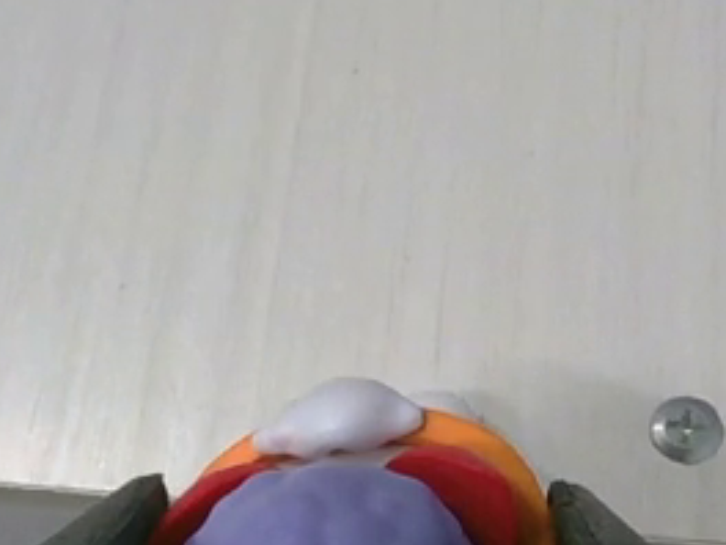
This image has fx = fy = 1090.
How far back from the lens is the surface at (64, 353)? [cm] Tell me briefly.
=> Maybe 20.5 centimeters.
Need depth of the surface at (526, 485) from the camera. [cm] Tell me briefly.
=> It's 12.9 centimeters away.
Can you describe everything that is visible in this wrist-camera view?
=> A pale, faintly streaked flat surface fills most of the view. At the bottom edge, a rounded, colourful object in purple, red, orange and whitish grey sits between two dark gripper fingers. A metal item with a cross-shaped recess is at the lower right.
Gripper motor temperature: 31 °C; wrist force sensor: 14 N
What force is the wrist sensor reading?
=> The wrist force sensor reads 14 N.
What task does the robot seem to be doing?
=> Gripping a colourful toy-like object
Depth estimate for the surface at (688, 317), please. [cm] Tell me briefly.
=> The camera is 18.8 centimeters from the surface at (688, 317).
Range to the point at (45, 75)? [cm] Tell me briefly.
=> That's 23.2 centimeters.
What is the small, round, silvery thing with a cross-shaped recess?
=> It is the head of a cross-head screw.
